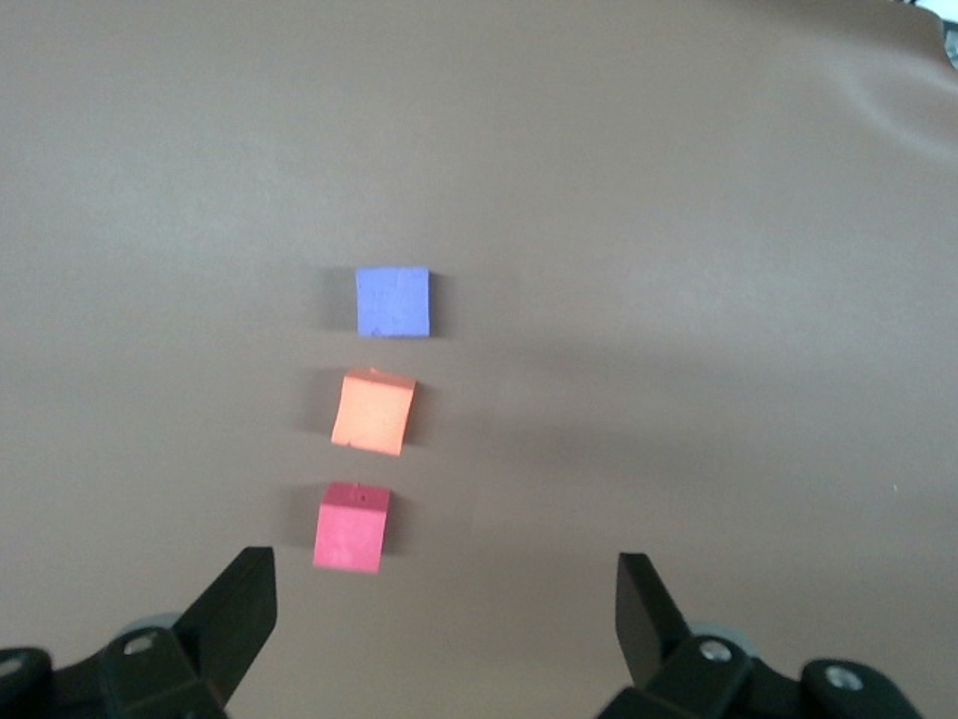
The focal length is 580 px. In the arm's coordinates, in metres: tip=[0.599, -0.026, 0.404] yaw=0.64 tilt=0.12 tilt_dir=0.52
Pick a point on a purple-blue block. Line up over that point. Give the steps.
Purple-blue block: pixel (391, 292)
Going straight down, the gripper lands at: (426, 387)
Error right in the image ≈ -0.028 m
Error up in the image ≈ 0.092 m
Image right, in the arm's axes = (cos(yaw), sin(yaw)) = (cos(0.64), sin(0.64)) = (0.802, 0.597)
Image up, in the arm's axes = (-sin(yaw), cos(yaw)) = (-0.597, 0.802)
Move = error right · image right + error up · image up = -0.028 · (0.802, 0.597) + 0.092 · (-0.597, 0.802) = (-0.077, 0.057) m
Target = tip + move = (0.599, -0.026) + (-0.077, 0.057) = (0.522, 0.031) m
Length of the move = √((-0.077)² + 0.057²) = 0.096 m
Lined up to begin with (within 0.02 m)? 0.096 ≥ 0.02, so no
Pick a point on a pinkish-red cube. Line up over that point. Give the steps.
Pinkish-red cube: pixel (351, 531)
Going straight down, the gripper lands at: (426, 387)
Error right in the image ≈ -0.073 m
Error up in the image ≈ -0.121 m
Image right, in the arm's axes = (cos(yaw), sin(yaw)) = (cos(0.64), sin(0.64)) = (0.802, 0.597)
Image up, in the arm's axes = (-sin(yaw), cos(yaw)) = (-0.597, 0.802)
Move = error right · image right + error up · image up = -0.073 · (0.802, 0.597) + (-0.121) · (-0.597, 0.802) = (0.014, -0.141) m
Target = tip + move = (0.599, -0.026) + (0.014, -0.141) = (0.613, -0.167) m
Length of the move = √(0.014² + (-0.141)²) = 0.142 m
Lined up to begin with (within 0.02 m)? 0.142 ≥ 0.02, so no
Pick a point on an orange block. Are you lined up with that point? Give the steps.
Orange block: pixel (377, 397)
Going straight down, the gripper lands at: (426, 387)
Error right in the image ≈ -0.043 m
Error up in the image ≈ 0.001 m
Image right, in the arm's axes = (cos(yaw), sin(yaw)) = (cos(0.64), sin(0.64)) = (0.802, 0.597)
Image up, in the arm's axes = (-sin(yaw), cos(yaw)) = (-0.597, 0.802)
Move = error right · image right + error up · image up = -0.043 · (0.802, 0.597) + 0.001 · (-0.597, 0.802) = (-0.035, -0.025) m
Target = tip + move = (0.599, -0.026) + (-0.035, -0.025) = (0.564, -0.051) m
Length of the move = √((-0.035)² + (-0.025)²) = 0.043 m
Lined up (within 0.02 m)? 0.043 ≥ 0.02, so no
